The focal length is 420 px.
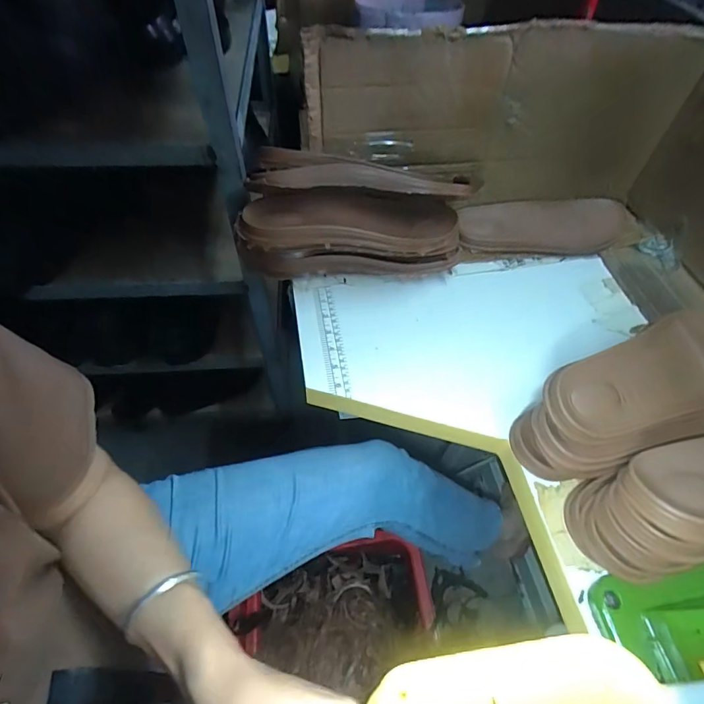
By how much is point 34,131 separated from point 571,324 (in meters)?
0.739

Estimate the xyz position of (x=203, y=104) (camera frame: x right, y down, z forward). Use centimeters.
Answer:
(-17.3, -28.8, 49.2)

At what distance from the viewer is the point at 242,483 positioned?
0.535 m

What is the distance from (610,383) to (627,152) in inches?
16.50

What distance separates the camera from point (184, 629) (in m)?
0.255

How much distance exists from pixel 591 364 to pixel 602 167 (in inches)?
15.90

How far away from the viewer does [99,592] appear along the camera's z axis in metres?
0.302

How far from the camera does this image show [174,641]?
10.01 inches

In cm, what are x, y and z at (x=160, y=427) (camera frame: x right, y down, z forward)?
(-53.1, 20.9, 117.4)

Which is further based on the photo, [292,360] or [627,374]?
[292,360]

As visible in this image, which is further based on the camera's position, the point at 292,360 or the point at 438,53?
the point at 292,360

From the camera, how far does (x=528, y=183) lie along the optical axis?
2.129ft

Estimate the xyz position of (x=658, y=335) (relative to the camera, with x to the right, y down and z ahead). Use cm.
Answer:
(31.5, -1.7, 43.5)

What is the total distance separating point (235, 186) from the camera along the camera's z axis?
22.47 inches

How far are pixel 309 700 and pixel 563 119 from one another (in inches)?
26.99

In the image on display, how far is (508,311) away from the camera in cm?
56.9

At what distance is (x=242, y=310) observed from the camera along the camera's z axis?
80.1 centimetres

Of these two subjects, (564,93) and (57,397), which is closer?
(57,397)

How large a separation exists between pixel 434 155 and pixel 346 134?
5.10 inches

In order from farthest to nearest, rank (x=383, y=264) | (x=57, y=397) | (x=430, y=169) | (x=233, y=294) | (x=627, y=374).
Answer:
(x=233, y=294)
(x=430, y=169)
(x=383, y=264)
(x=627, y=374)
(x=57, y=397)

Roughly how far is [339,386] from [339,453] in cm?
13.4

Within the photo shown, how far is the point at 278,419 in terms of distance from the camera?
1.162 meters

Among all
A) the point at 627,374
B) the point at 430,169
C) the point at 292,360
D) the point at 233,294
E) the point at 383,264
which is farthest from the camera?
the point at 292,360
